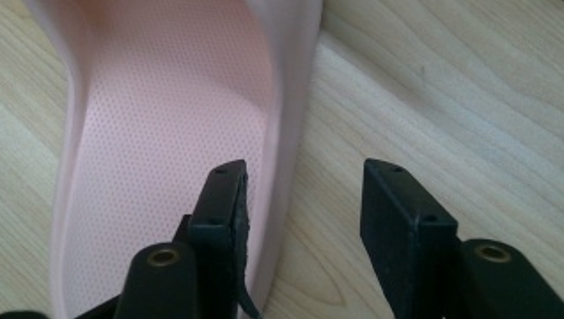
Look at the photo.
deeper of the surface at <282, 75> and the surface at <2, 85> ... surface at <2, 85>
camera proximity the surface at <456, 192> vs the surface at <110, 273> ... surface at <110, 273>
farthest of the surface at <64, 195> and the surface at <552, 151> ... surface at <552, 151>
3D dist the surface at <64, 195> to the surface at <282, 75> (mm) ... 94
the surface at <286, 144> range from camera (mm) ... 149
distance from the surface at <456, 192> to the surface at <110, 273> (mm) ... 144
